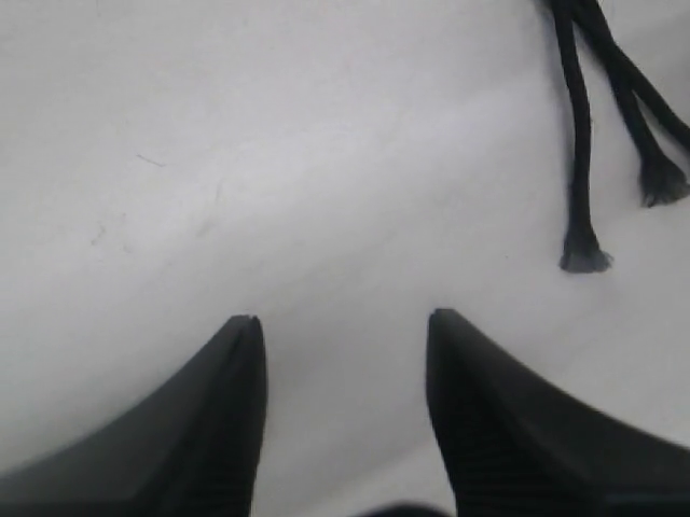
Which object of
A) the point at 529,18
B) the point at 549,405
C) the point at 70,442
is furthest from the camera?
the point at 529,18

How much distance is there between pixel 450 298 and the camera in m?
0.233

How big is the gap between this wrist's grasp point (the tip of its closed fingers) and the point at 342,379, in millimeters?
110

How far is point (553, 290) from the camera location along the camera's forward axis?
0.241 metres

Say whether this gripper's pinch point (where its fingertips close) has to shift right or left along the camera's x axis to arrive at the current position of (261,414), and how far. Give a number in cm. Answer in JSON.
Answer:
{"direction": "left", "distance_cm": 1.9}

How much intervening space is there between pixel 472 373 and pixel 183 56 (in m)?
0.177

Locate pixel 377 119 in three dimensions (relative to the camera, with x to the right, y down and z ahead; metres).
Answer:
(0.015, -0.049, 0.226)

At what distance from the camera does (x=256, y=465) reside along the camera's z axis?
0.109 metres

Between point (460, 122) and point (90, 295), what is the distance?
16.8 cm

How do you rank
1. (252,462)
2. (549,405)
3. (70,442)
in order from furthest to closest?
1. (70,442)
2. (252,462)
3. (549,405)

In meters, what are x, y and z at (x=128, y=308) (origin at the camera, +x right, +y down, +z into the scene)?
(-0.084, 0.029, 0.210)

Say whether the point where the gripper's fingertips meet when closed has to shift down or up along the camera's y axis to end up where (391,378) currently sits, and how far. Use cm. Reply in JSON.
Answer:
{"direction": "down", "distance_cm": 3.0}

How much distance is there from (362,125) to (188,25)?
8.0 centimetres

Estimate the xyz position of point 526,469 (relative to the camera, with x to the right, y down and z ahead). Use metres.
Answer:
(0.022, 0.028, 0.064)

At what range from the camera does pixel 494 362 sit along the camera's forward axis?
0.090 metres

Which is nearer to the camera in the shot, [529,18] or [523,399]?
[523,399]

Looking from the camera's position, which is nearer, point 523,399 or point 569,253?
point 523,399

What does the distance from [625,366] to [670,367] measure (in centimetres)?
2.3

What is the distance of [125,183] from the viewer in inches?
8.23

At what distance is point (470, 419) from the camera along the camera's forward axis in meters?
0.090

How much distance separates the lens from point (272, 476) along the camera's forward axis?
0.220 metres

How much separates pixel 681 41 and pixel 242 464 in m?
0.268

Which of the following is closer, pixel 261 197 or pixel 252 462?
pixel 252 462

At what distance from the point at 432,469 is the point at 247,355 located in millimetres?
164

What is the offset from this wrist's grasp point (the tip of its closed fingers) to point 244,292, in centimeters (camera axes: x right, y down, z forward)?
(-4.2, -0.8, 9.8)

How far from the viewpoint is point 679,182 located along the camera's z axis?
250 mm

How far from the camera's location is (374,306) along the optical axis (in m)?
0.227
